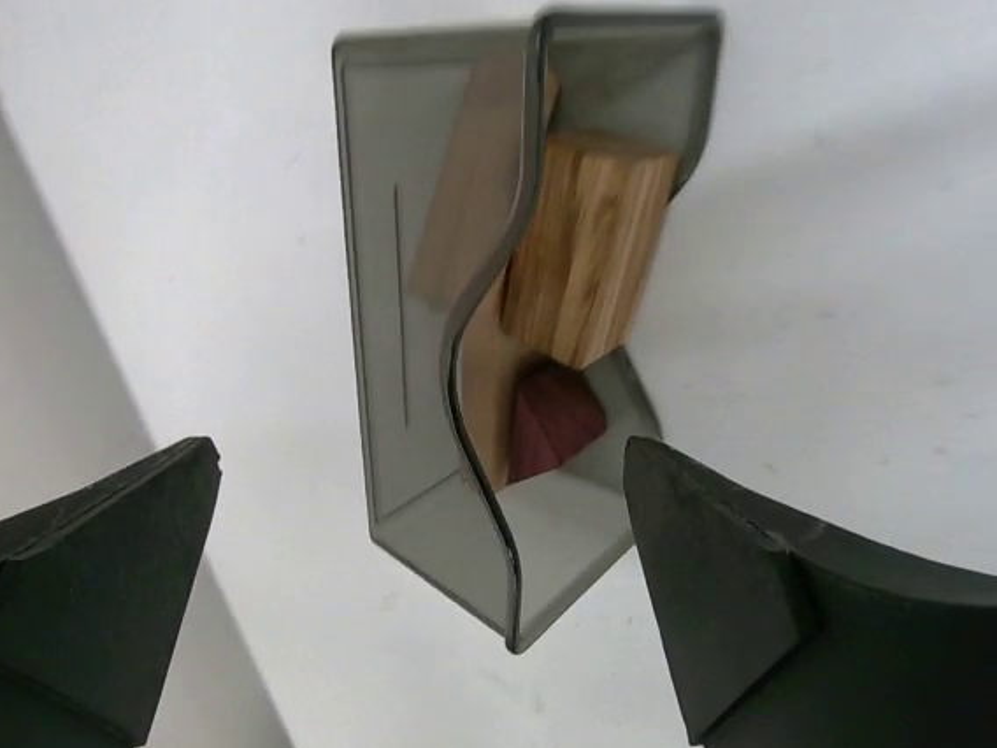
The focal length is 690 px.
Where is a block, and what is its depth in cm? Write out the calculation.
Location: (581, 262)
Opposite edges: (552, 357), (618, 138)
Span in the image = sqrt((618 - 552)^2 + (357 - 138)^2) = 229 px
True span ≈ 6.3 cm
Depth = focal length * true span / span in the image = 690 * 6.3 / 229 = 19.0 cm
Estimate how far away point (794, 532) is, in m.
0.088
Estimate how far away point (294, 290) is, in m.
0.322
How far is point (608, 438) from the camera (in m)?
0.236
